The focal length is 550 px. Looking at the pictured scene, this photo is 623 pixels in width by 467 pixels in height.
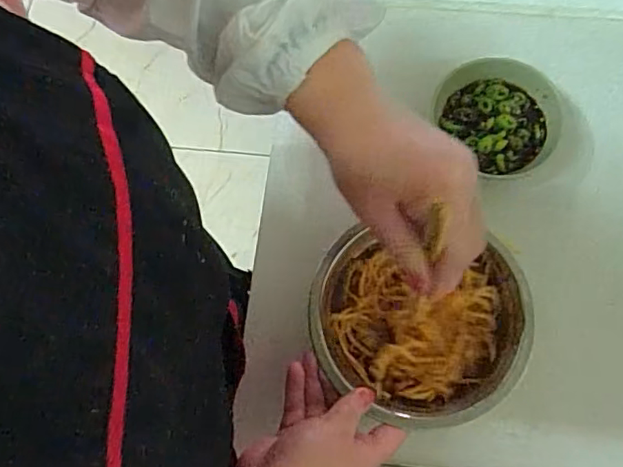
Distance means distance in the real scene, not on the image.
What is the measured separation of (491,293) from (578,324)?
96 mm

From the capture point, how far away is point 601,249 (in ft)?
1.639

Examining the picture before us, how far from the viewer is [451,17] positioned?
56.6 cm

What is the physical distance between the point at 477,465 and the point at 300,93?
34.0 centimetres

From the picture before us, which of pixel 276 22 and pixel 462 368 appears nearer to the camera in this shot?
pixel 276 22

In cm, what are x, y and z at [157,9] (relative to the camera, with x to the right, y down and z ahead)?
(-7.9, -11.5, 28.4)

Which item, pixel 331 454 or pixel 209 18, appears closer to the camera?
pixel 209 18

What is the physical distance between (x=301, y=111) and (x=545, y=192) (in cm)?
30.3

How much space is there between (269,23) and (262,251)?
12.23 inches

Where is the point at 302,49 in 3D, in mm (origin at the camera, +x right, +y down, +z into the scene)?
(-5, -97, 292)

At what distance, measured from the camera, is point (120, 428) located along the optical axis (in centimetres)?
19.7

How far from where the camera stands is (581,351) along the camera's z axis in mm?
475

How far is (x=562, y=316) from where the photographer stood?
0.484 meters

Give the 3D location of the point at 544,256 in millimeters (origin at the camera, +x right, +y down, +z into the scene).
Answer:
(211, 21, 496)

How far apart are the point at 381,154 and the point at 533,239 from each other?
10.58 inches

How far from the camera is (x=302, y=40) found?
0.945 ft

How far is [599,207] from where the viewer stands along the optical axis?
1.671ft

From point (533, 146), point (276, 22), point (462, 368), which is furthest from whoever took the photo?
point (533, 146)

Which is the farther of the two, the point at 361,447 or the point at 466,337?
the point at 466,337

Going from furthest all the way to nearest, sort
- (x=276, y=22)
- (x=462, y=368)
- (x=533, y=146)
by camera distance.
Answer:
1. (x=533, y=146)
2. (x=462, y=368)
3. (x=276, y=22)

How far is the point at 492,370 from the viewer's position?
1.441 ft

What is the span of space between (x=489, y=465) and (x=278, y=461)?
200 millimetres

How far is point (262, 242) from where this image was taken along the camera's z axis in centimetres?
56.1
